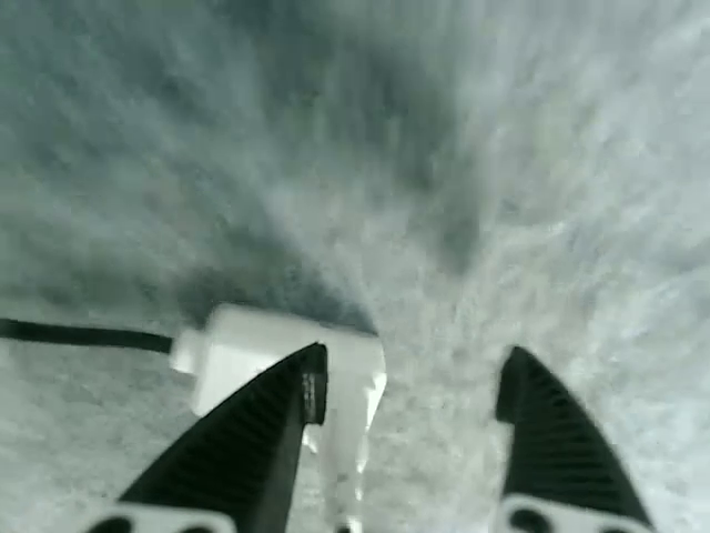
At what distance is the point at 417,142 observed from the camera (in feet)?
0.382

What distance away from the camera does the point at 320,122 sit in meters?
0.114

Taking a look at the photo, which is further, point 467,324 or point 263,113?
point 467,324

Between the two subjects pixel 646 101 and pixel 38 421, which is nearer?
pixel 646 101

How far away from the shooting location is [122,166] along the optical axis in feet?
0.385

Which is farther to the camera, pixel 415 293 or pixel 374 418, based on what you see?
pixel 374 418

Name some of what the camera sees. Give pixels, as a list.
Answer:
- white two-prong plug (276, 350)
- black cord (78, 333)

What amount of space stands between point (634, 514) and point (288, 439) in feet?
0.200

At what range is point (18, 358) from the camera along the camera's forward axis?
149 millimetres

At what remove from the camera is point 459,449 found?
171mm

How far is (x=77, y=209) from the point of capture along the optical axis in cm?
12.3

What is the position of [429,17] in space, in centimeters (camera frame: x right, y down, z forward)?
(1.3, -5.1, 10.3)

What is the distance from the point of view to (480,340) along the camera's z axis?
14.7 cm

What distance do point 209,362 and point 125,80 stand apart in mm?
72

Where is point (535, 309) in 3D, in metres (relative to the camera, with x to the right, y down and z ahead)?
(0.047, 0.012, 0.141)

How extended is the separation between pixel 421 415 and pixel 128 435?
0.097 metres

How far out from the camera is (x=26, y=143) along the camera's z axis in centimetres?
11.4

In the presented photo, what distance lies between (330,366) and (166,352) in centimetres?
5.0
